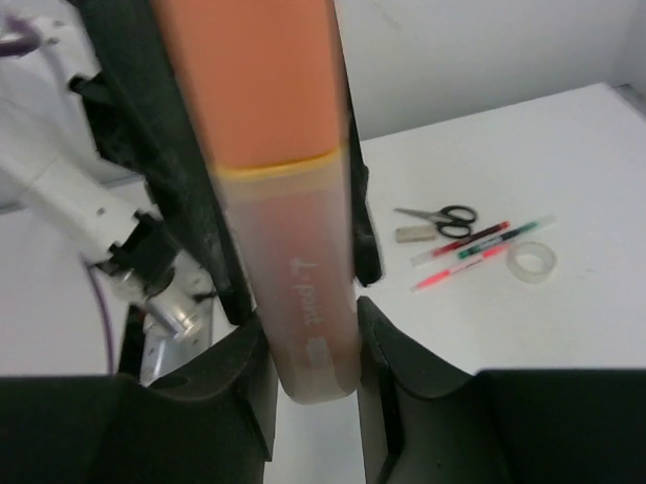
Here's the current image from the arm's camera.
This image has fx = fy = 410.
> How far is point x=407, y=138 from where the picture was taken (meters)? A rough figure will do.
0.70
> In terms of distance to the camera, which is greater: point x=175, y=464 or point x=38, y=367?
point x=38, y=367
> Which is the more faraway one, point x=224, y=154 or point x=292, y=321?
point x=292, y=321
